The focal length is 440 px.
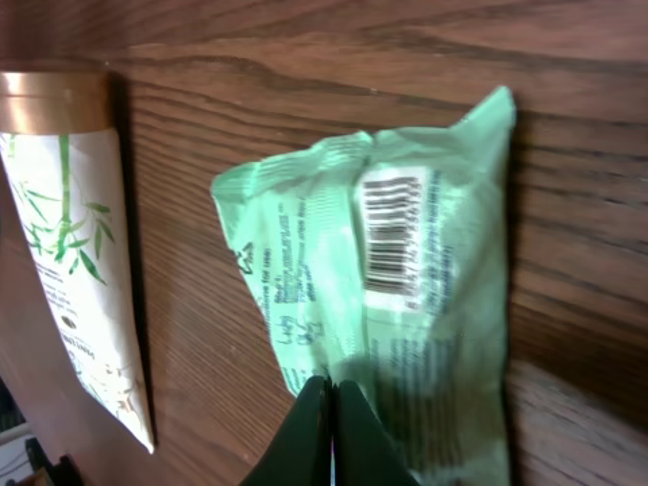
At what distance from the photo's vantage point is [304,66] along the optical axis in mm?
128

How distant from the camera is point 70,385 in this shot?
0.378 m

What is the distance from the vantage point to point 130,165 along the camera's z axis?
0.219 m

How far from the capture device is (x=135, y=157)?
213mm

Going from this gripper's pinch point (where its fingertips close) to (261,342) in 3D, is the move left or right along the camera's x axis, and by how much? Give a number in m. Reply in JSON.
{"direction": "left", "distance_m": 0.026}

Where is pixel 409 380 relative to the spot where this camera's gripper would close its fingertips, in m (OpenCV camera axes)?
(0.017, -0.004, 0.002)

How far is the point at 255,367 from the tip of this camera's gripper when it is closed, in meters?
0.086

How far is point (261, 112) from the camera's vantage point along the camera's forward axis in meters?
0.145

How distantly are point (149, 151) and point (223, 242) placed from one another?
6.6cm

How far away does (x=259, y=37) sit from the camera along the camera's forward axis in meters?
0.139

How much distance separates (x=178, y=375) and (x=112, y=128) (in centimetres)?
12.6

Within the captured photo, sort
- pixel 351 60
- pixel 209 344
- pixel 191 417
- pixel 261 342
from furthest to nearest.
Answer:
pixel 191 417 > pixel 209 344 > pixel 261 342 > pixel 351 60

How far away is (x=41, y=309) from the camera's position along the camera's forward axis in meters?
0.403

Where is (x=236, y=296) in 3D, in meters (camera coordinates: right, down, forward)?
(-0.034, 0.021, 0.174)

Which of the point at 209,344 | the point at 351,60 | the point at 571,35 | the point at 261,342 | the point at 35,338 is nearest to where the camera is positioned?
the point at 571,35

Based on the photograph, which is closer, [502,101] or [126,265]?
[502,101]

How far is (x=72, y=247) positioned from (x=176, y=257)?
0.161 ft

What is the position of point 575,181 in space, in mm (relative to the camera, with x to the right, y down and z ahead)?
(50, -12, 84)

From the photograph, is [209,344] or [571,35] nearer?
[571,35]

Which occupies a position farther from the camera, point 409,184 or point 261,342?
point 261,342

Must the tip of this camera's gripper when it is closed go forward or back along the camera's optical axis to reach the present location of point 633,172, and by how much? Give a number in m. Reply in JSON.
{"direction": "back", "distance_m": 0.017}

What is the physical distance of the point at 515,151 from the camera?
91 mm

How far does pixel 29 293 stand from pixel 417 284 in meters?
0.452

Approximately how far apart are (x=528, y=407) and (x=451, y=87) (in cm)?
7.6

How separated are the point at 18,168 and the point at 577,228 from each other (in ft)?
0.707

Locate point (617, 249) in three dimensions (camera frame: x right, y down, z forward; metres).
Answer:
(0.056, 0.001, 0.082)

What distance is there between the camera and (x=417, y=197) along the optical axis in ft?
0.296
